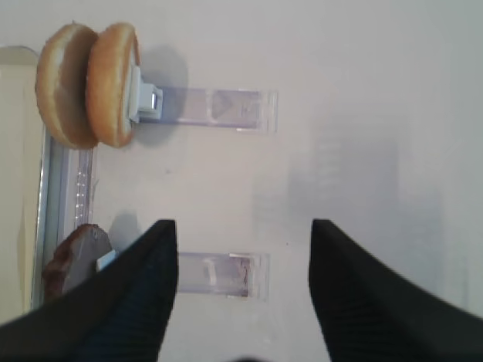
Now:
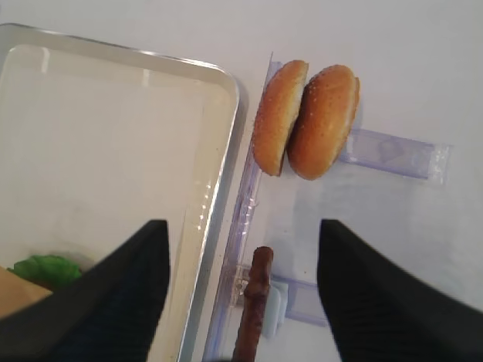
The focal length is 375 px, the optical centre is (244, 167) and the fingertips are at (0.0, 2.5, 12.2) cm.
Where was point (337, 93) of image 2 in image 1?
[104, 52]
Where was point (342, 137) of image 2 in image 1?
[116, 97]
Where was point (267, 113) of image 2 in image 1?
[37, 85]
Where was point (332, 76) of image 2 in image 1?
[103, 35]
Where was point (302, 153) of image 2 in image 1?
[90, 121]
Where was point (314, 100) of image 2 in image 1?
[88, 63]
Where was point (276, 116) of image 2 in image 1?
[41, 85]
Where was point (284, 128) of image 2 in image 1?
[48, 97]
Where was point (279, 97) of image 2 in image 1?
[43, 65]
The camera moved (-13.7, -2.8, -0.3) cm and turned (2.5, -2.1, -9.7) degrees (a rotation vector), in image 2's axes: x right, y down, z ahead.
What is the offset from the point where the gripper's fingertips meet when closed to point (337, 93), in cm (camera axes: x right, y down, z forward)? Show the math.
Same point in image 1: (104, 52)
Lens distortion: small
Without the rotation = (104, 52) rotated by (-2.5, 2.1, 9.7) degrees = (141, 51)
Disparity in x = 141 - 337 = -196 px
Pixels from centre = 141 - 244 = -103 px
Depth = (focal length * move right - pixels from centre * move ahead) / disparity = (375 * (-13.7) - (-103) * (-0.3)) / (-196) = (-5137.5 - 30.9) / (-196) = -5168.4 / (-196) = 26.4 cm
Right of the camera = (x - centre x) * depth / focal length = (337 - 244) * 26.4 / 375 = 6.5 cm
Down from the camera = (y - centre y) * depth / focal length = (93 - 167) * 26.4 / 375 = -5.2 cm
Offset = (right, down, depth) - fingertips = (6.5, -5.2, 26.4) - (0.0, 2.5, 12.2) = (6.5, -7.7, 14.2) cm
Would the fingertips close on that exact spot? no
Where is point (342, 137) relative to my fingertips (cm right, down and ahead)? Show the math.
Same point in image 1: (116, 97)
Lens distortion: small
Without the rotation = (116, 97) rotated by (-2.5, 2.1, 9.7) degrees = (144, 95)
Disparity in x = 144 - 342 = -198 px
Pixels from centre = 144 - 244 = -100 px
Depth = (focal length * move right - pixels from centre * move ahead) / disparity = (375 * (-13.7) - (-100) * (-0.3)) / (-198) = (-5137.5 - 30) / (-198) = -5167.5 / (-198) = 26.1 cm
Right of the camera = (x - centre x) * depth / focal length = (342 - 244) * 26.1 / 375 = 6.8 cm
Down from the camera = (y - centre y) * depth / focal length = (137 - 167) * 26.1 / 375 = -2.1 cm
Offset = (right, down, depth) - fingertips = (6.8, -2.1, 26.1) - (0.0, 2.5, 12.2) = (6.8, -4.6, 13.9) cm
Would the fingertips close on that exact spot? no
